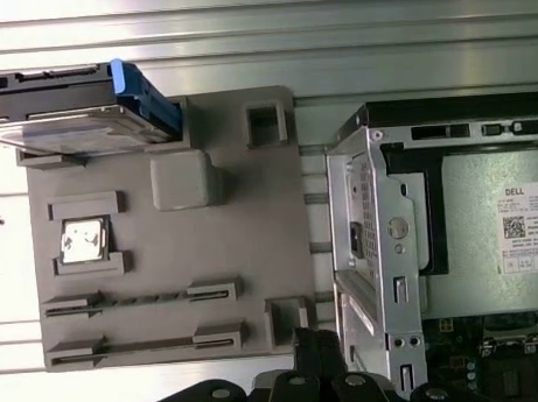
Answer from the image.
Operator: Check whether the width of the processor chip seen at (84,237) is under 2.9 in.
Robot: yes
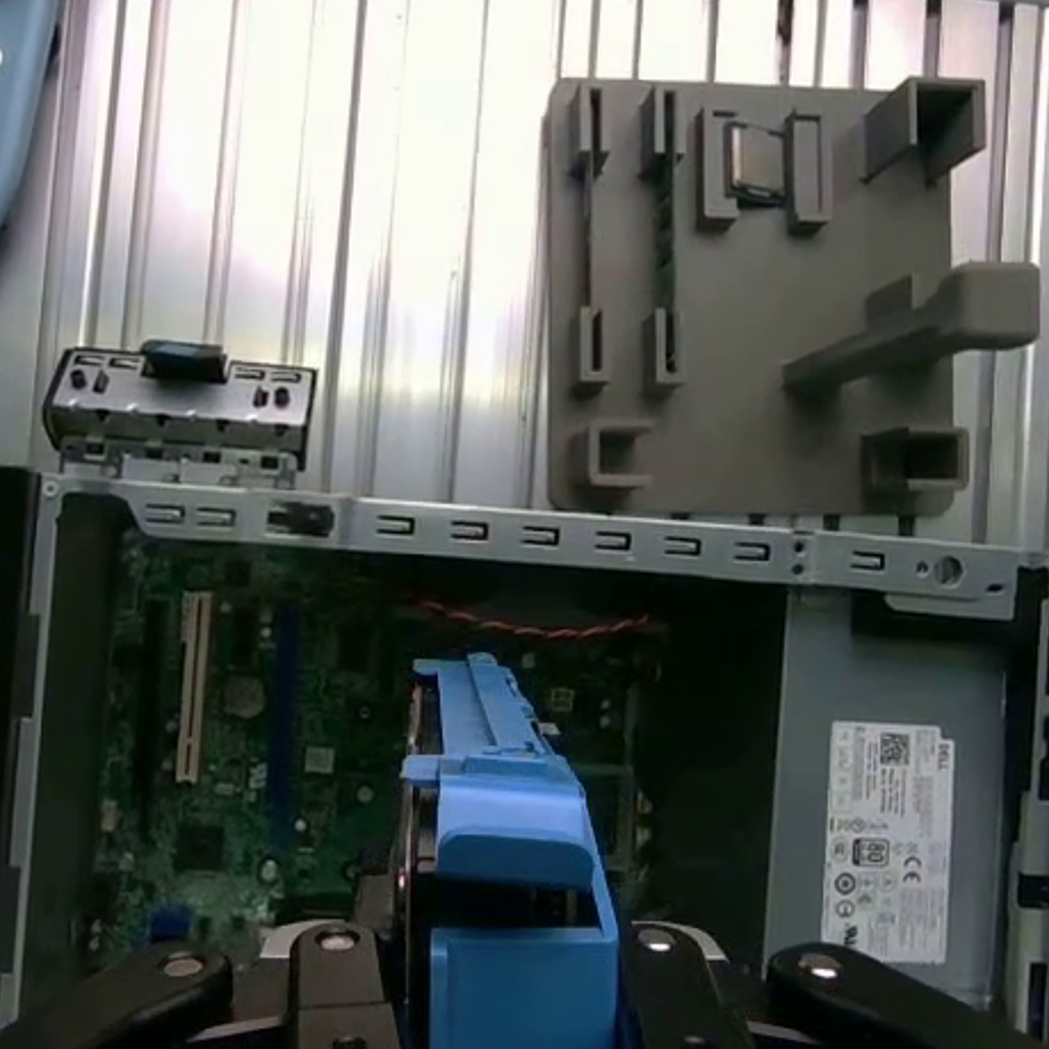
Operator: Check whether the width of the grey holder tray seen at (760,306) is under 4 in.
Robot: no
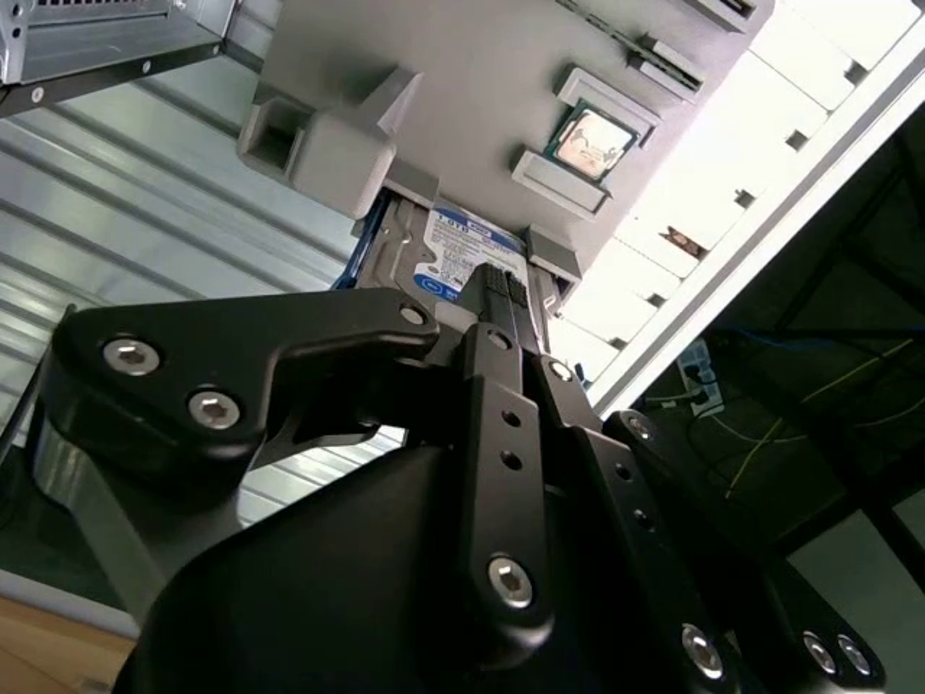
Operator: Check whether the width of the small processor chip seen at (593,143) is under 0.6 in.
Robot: no
